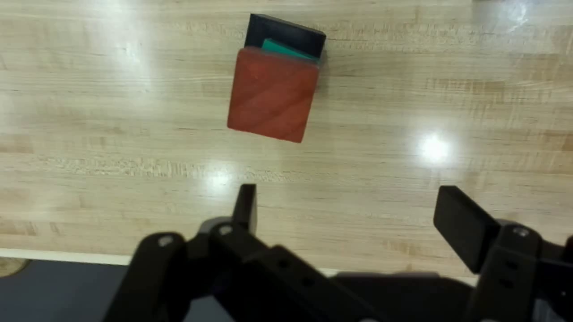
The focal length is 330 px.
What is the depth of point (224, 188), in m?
0.417
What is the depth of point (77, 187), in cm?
43.6
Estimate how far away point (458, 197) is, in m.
0.142
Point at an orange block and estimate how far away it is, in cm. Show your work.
Position in the image: (275, 77)
Edges: (262, 135), (280, 54)
Size in pixels = √((280 − 262)² + (135 − 54)²) = 83 px
Real size ≈ 5.0 cm
Distance = focal length × real size ÷ size in pixels = 330 × 5.0 ÷ 83 = 19.9 cm
